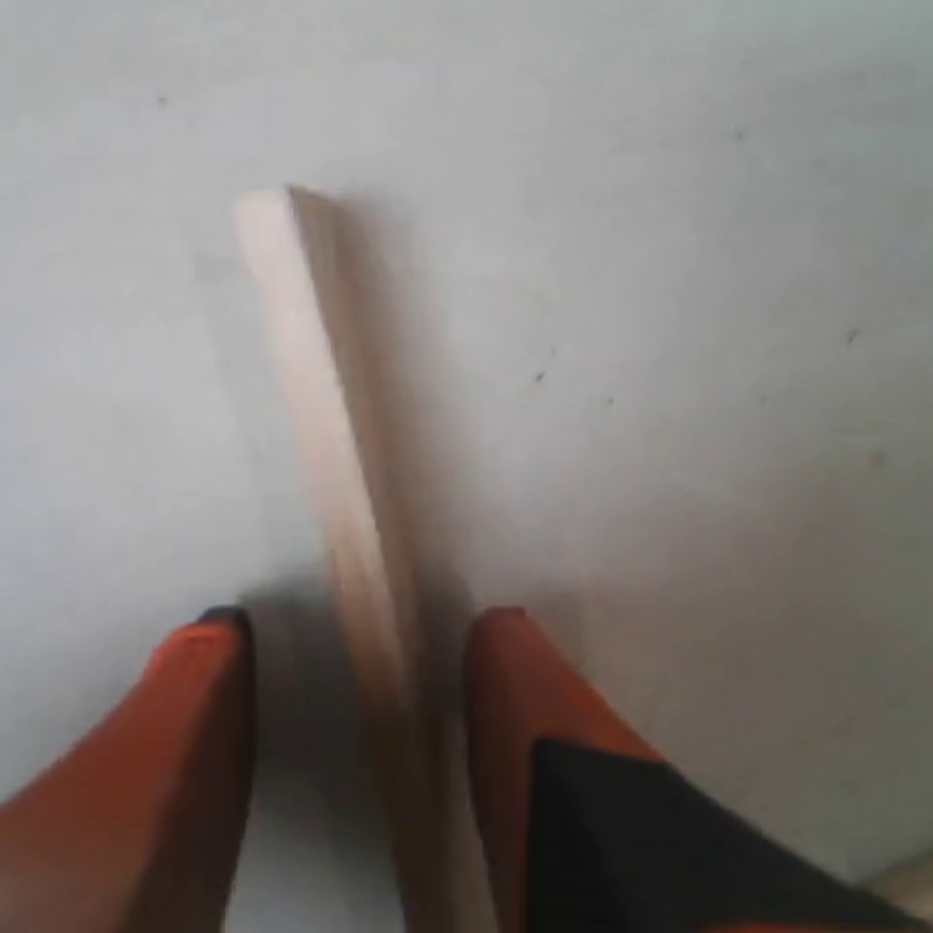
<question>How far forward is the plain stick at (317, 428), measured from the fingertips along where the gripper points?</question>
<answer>approximately 0.6 cm</answer>
